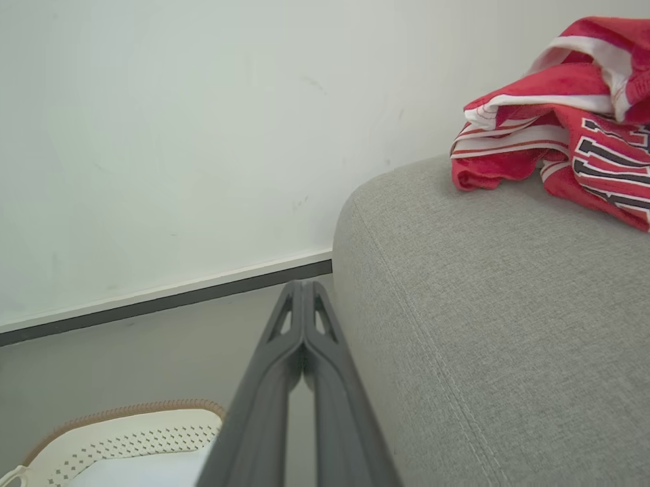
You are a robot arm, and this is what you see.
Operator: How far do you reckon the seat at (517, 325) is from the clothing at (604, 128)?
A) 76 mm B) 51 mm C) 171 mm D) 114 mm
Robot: C
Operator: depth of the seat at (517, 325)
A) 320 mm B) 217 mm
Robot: B
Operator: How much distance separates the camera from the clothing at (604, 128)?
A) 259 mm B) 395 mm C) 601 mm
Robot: A
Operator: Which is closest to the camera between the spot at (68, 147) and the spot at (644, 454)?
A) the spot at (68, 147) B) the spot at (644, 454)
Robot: B
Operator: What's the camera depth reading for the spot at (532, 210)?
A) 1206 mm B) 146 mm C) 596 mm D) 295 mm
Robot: D
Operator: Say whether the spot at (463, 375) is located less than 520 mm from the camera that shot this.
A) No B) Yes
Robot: B
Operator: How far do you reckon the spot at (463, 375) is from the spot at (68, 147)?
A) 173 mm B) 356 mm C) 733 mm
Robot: C
